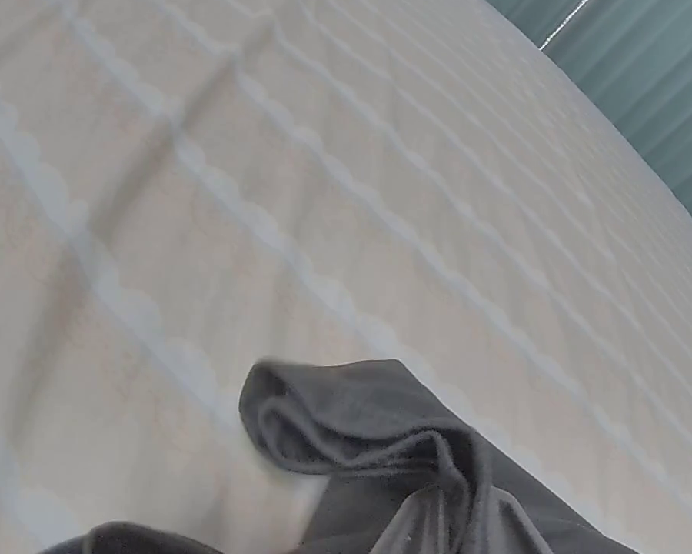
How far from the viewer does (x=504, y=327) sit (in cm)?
24.8

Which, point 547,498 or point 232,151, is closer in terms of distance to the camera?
point 547,498

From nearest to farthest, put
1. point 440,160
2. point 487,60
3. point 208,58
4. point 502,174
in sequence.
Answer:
point 208,58
point 440,160
point 502,174
point 487,60

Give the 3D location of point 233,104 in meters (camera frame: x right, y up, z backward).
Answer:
(-0.076, 0.109, -0.251)

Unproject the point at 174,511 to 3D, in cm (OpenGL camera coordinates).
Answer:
(-6.4, -7.9, -12.8)

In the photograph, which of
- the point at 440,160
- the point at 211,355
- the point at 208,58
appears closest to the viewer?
the point at 211,355

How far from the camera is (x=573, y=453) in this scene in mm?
211

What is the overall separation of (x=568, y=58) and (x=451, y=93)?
1245 mm

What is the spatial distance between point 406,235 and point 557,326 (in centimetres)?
14.0

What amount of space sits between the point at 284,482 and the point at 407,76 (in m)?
0.391

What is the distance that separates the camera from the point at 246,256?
0.652 ft

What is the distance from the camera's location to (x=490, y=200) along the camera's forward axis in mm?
330

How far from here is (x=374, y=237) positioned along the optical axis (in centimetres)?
24.2

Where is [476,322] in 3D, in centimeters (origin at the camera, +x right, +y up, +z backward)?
(8.1, -2.9, -24.1)

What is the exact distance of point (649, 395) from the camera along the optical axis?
284 millimetres

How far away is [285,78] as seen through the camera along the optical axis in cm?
29.2

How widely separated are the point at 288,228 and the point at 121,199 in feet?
0.277

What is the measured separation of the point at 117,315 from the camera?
0.518 feet

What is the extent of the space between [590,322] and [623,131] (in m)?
1.405

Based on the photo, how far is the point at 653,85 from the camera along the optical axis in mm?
1096

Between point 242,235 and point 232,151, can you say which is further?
point 232,151

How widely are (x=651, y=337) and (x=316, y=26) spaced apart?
48.1 centimetres

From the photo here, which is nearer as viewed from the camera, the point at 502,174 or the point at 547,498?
the point at 547,498
